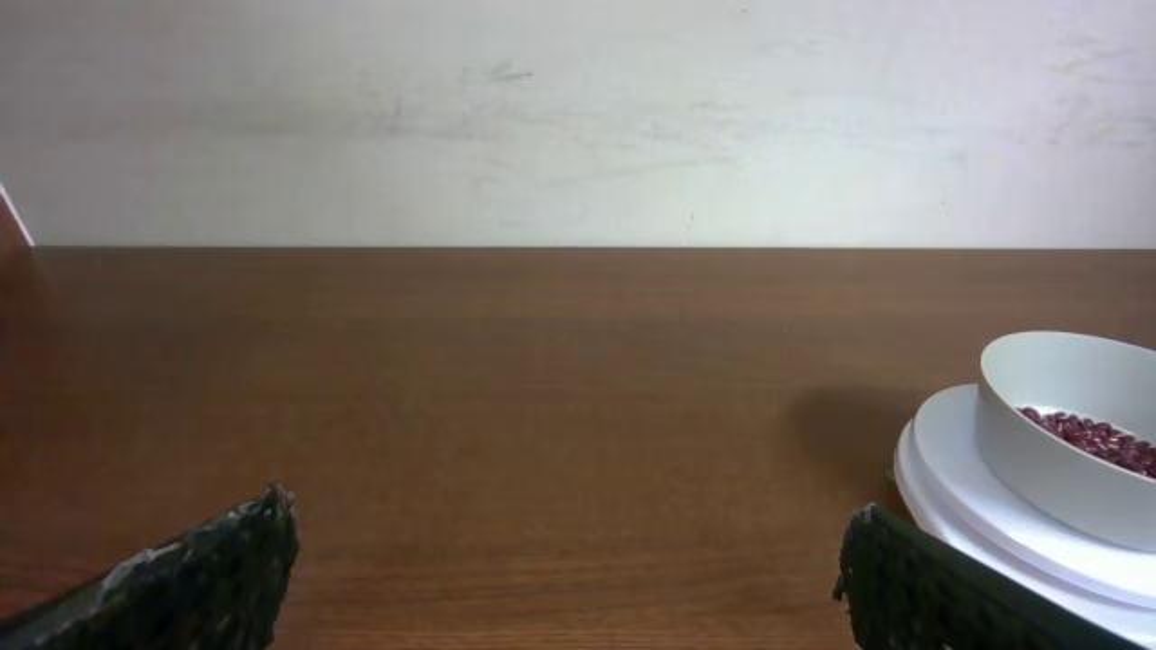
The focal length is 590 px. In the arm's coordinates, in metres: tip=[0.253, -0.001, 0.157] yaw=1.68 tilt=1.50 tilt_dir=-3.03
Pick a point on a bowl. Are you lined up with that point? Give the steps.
Bowl: at (1053, 371)
Going straight down, the gripper lands: below the picture
Error right in the picture ≈ 0.261 m
Error up in the picture ≈ 0.199 m
Picture right, in the arm's axes = (cos(yaw), sin(yaw)) = (cos(1.68), sin(1.68)) = (-0.109, 0.994)
Picture up, in the arm's axes = (-sin(yaw), cos(yaw)) = (-0.994, -0.109)
Move = error right × picture right + error up × picture up = 0.261 × (-0.109, 0.994) + 0.199 × (-0.994, -0.109) = (-0.226, 0.238) m
New position = tip + move = (0.253, -0.001) + (-0.226, 0.238) = (0.027, 0.237) m
Length of the move = √((-0.226)² + 0.238²) = 0.328 m
Lined up (within 0.02 m)? 0.328 ≥ 0.02, so no
